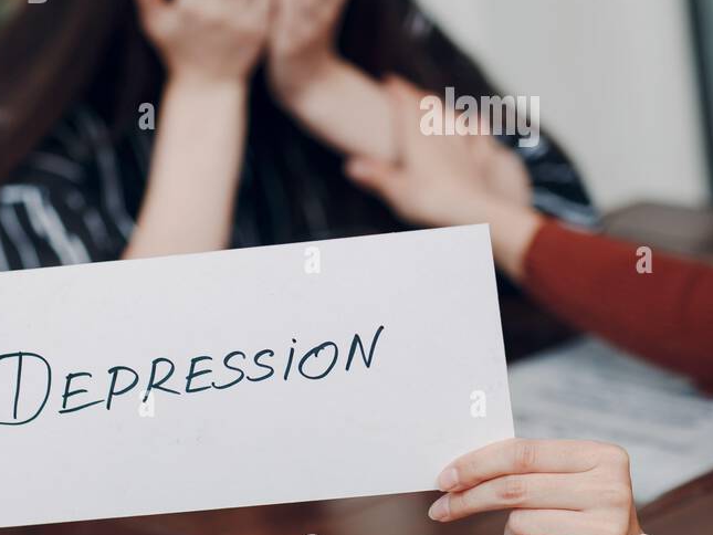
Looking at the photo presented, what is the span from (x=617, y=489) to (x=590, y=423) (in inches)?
16.2

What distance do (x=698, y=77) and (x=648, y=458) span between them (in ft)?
5.33

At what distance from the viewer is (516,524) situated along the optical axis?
746mm

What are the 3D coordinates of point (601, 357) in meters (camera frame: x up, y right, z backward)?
(-0.08, 0.23, -1.31)

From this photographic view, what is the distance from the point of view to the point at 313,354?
2.44ft

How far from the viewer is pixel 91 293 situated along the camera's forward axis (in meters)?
0.74

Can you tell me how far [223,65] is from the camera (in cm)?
131

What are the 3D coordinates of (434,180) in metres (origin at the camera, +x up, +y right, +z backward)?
(0.08, 0.08, -1.36)

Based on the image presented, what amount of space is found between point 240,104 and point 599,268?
1.19ft

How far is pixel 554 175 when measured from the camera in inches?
59.0

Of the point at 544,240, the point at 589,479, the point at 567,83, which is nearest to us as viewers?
the point at 589,479

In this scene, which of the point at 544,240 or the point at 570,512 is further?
the point at 544,240

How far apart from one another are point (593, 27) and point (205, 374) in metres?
1.91

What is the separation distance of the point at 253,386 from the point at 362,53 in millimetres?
773

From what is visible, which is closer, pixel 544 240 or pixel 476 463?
pixel 476 463

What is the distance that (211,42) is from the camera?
1.30m

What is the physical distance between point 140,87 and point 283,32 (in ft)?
0.49

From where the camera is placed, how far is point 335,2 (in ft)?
4.44

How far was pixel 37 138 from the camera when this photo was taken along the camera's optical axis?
136 centimetres

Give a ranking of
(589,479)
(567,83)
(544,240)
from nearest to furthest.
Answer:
(589,479), (544,240), (567,83)

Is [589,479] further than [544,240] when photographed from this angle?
No

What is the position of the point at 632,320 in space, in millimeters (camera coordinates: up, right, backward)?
(-46, 241, -1219)

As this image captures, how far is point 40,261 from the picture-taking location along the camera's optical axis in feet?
4.41
